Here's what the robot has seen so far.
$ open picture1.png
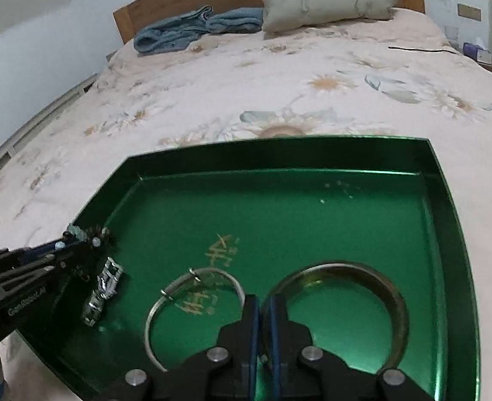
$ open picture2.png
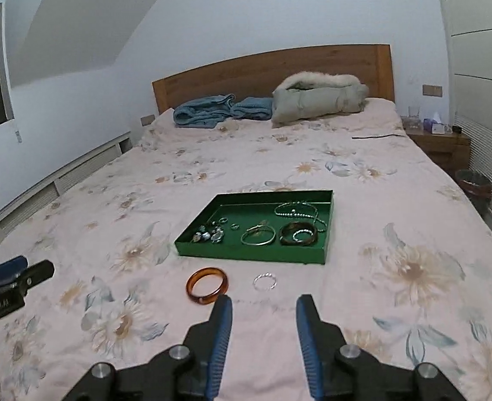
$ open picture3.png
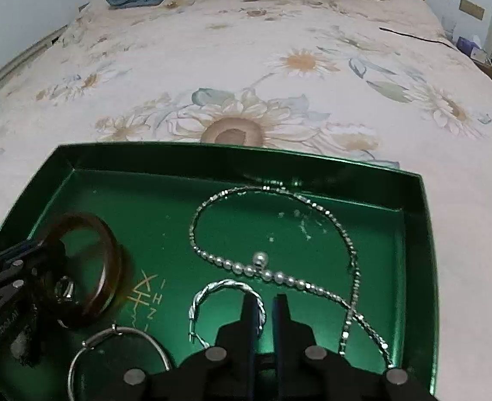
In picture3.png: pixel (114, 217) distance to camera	18 centimetres.
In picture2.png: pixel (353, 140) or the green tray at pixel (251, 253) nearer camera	The green tray at pixel (251, 253).
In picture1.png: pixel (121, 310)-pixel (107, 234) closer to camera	Pixel (121, 310).
